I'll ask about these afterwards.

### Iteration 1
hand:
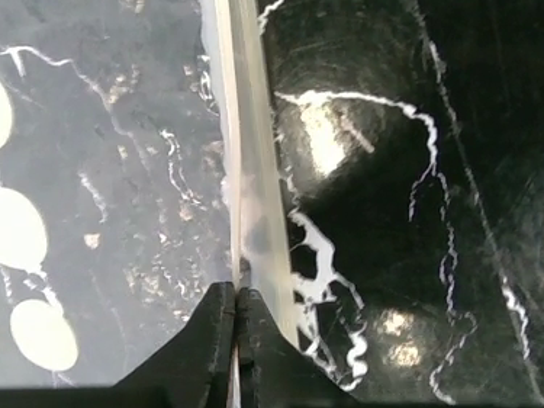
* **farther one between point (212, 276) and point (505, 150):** point (212, 276)
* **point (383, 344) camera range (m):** 0.153

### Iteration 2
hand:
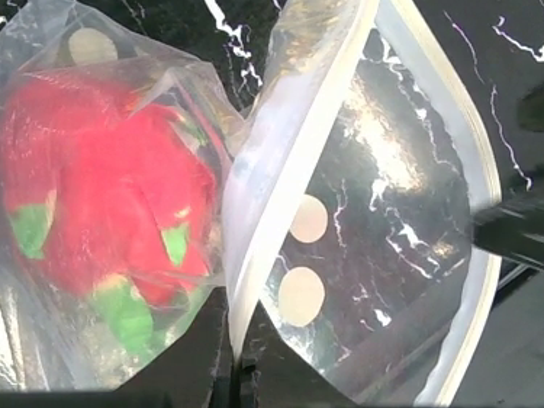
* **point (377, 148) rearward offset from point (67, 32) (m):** 0.063
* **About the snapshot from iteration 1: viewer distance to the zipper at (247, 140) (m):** 0.148
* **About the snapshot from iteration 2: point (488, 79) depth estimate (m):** 0.390
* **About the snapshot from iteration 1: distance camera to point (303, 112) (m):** 0.140
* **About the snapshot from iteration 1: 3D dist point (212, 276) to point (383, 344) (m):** 0.052
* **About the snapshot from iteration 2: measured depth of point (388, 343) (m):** 0.375
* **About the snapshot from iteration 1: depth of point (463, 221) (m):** 0.135
